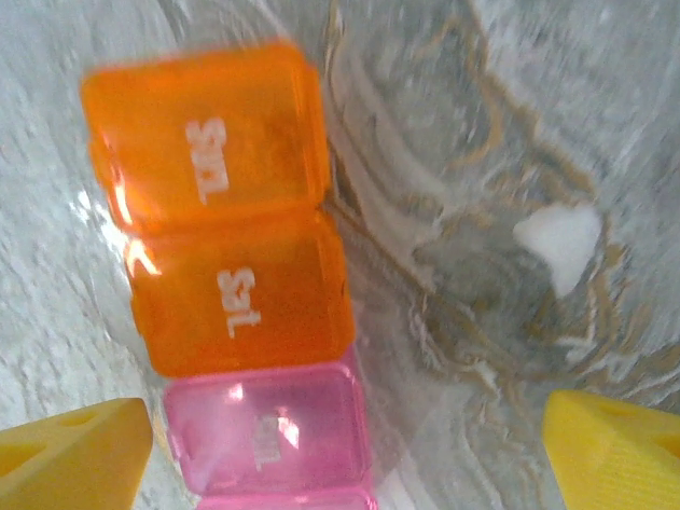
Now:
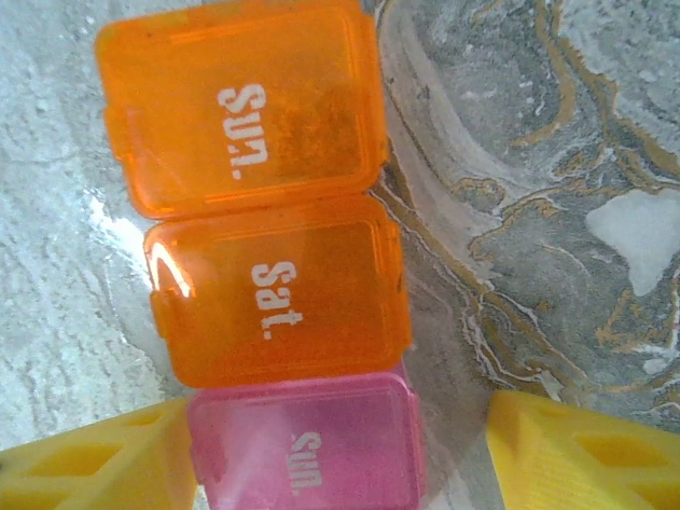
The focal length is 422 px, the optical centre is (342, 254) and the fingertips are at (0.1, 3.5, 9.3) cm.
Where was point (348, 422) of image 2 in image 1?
[303, 406]
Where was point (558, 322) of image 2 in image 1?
[492, 319]
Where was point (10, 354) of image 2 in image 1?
[4, 351]
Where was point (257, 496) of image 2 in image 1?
[226, 471]
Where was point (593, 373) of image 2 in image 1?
[523, 363]
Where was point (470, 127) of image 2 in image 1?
[412, 150]
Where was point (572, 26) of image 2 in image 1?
[498, 64]
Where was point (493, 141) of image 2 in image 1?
[432, 162]
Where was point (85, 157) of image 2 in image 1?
[72, 177]
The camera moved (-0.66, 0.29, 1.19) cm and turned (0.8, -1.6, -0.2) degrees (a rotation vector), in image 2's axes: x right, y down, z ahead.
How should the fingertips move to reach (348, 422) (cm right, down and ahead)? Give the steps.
Same point in image 1: (303, 406)
Lens distortion: small
With the camera's turn undone = (303, 406) rotated by (-0.8, 1.6, 0.2) degrees = (314, 412)
Parallax in x = 314 - 348 = -34 px
Pixels from centre = 314 - 342 = -28 px
Depth = (focal length * move right - pixels from centre * move ahead) / parallax = (422 * (-0.66) - (-28) * 1.19) / (-34) = (-278.52 - (-33.32)) / (-34) = -245.2 / (-34) = 7.2 cm
Right of the camera = (x - centre x) * depth / focal length = (348 - 342) * 7.2 / 422 = 0.1 cm
Down from the camera = (y - centre y) * depth / focal length = (422 - 254) * 7.2 / 422 = 2.9 cm
Offset = (right, down, depth) - fingertips = (0.1, 2.9, 7.2) - (0.1, 3.5, 9.3) = (0.0, -0.6, -2.1) cm
Is that point where the fingertips would close? maybe
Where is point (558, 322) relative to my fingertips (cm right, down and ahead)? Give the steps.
Same point in image 1: (492, 319)
Lens distortion: small
With the camera's turn undone = (492, 319) rotated by (-0.8, 1.6, 0.2) degrees = (506, 326)
Parallax in x = 506 - 558 = -52 px
Pixels from centre = 506 - 342 = 164 px
Depth = (focal length * move right - pixels from centre * move ahead) / parallax = (422 * (-0.66) - 164 * 1.19) / (-52) = (-278.52 - 195.16) / (-52) = -473.68 / (-52) = 9.1 cm
Right of the camera = (x - centre x) * depth / focal length = (558 - 342) * 9.1 / 422 = 4.7 cm
Down from the camera = (y - centre y) * depth / focal length = (322 - 254) * 9.1 / 422 = 1.5 cm
Offset = (right, down, depth) - fingertips = (4.7, 1.5, 9.1) - (0.1, 3.5, 9.3) = (4.6, -2.0, -0.2) cm
Is that point where the fingertips would close? no
